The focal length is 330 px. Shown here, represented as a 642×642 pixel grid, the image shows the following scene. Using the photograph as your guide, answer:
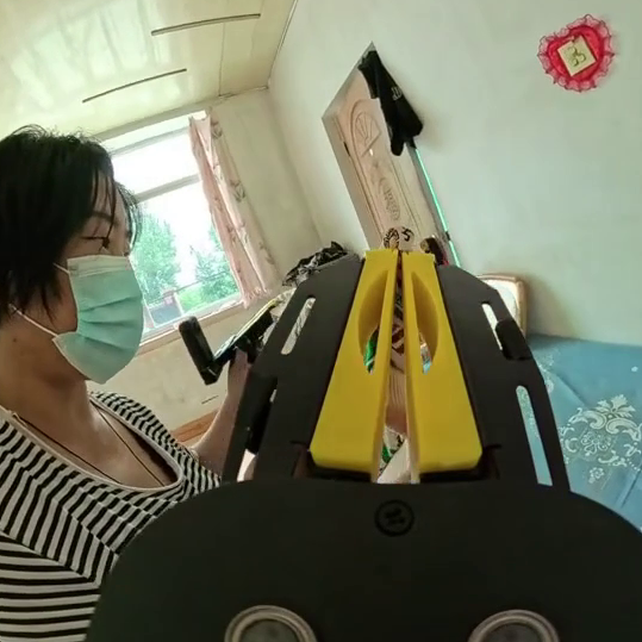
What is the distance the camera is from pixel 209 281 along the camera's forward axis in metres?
3.259

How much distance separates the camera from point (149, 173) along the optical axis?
3.108 meters

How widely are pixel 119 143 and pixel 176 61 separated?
1.285m

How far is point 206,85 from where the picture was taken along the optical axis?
2593mm

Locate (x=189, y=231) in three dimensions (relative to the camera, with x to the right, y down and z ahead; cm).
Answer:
(-134.4, -84.1, 320.6)

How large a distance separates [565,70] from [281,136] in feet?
9.462

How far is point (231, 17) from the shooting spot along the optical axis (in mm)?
1744

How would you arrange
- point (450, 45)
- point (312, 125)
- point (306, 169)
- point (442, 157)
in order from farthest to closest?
point (306, 169)
point (312, 125)
point (442, 157)
point (450, 45)

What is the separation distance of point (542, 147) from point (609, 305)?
57.1 cm

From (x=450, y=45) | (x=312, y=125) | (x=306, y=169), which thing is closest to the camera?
(x=450, y=45)

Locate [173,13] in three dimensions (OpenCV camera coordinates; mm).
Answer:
(-1121, -1894, 1515)

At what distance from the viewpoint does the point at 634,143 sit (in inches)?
20.24

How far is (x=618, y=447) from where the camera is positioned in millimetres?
541

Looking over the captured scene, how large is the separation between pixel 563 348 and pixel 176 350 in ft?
10.206

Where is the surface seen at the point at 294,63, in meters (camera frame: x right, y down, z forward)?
(-0.313, -2.009, 2.179)

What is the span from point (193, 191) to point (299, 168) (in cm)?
114.7

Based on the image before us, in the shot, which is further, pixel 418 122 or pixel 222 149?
pixel 222 149

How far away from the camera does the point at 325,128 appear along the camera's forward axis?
214.6 centimetres

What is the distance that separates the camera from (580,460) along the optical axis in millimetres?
590

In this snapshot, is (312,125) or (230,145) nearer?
(312,125)

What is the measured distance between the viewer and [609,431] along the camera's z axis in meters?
0.594

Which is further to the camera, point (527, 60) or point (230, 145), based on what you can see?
point (230, 145)

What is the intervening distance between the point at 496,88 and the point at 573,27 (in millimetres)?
359
